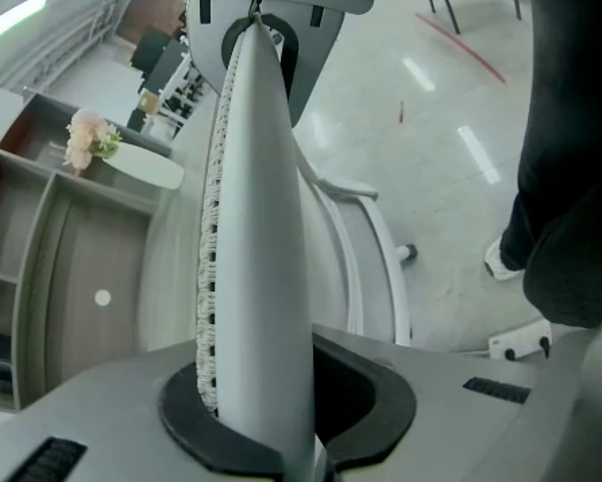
**Along the viewing direction, how far away is pixel 93,196, in inches? Digits only.**
16.7

**Along the viewing direction, how far away is pixel 165,151, in inches? Digits only.**
24.3

**Along the viewing direction, how far away is pixel 138,114, in inches? Digits only.**
73.6

**Along the viewing direction, how far away is pixel 132,295, in inches? Digits only.**
20.5

**Along the viewing direction, how far away is pixel 338,81, in inches? Digits only.**
43.7

**Along the viewing direction, how far away is pixel 313,154, in inches? Digits only.**
44.2

**pixel 119,209 further than 40 inches from cam
Write 1 for yes and 0 for no.**
0

